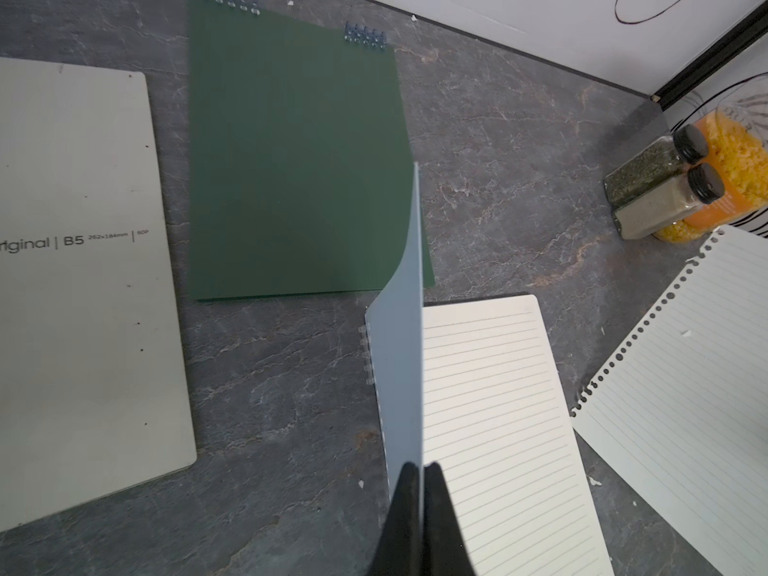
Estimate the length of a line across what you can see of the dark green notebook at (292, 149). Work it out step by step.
Actual size ≈ 18.6 cm
Opposite edges: (191, 149), (409, 150)
Size in pixels = √((409 - 191)² + (150 - 149)²) = 218 px
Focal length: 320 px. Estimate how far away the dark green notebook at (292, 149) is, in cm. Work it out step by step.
Distance from the camera = focal length · actual size / size in pixels = 320 · 18.6 / 218 = 27.3 cm
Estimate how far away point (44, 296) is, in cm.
18.6
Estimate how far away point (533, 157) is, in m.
0.414
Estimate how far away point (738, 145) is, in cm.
37.1
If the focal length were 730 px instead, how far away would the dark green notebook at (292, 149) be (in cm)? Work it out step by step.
Distance from the camera = focal length · actual size / size in pixels = 730 · 18.6 / 218 = 62.3 cm
